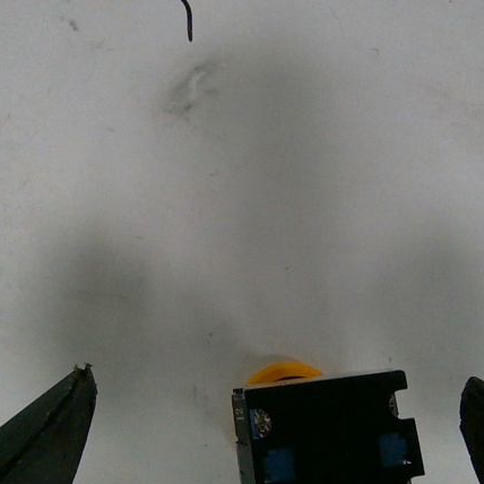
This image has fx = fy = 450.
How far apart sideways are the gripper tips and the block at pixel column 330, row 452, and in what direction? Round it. 1cm right
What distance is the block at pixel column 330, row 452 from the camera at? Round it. Approximately 9cm
